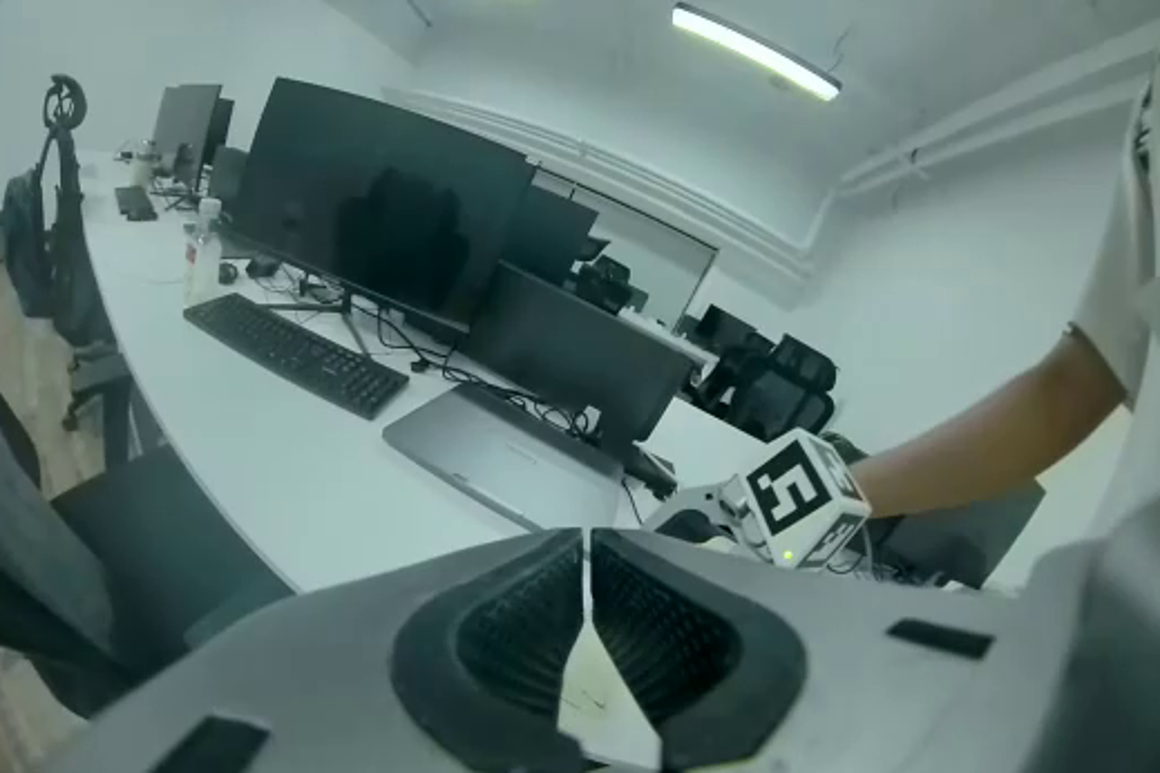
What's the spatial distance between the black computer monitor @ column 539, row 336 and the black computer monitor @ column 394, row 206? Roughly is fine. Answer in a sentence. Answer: My estimate is 40 cm.
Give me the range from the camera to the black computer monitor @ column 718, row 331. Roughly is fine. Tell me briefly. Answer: Around 333 cm.
